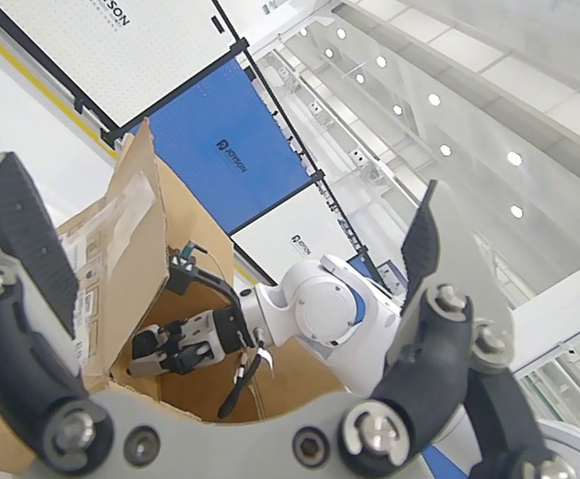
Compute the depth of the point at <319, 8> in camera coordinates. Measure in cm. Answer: 782.5
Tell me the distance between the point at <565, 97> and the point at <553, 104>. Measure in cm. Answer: 20.4
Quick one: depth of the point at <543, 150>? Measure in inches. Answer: 246.2
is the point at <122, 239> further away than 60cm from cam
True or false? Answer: False.
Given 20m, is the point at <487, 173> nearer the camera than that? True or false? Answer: True.
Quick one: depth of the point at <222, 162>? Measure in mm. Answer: 3125
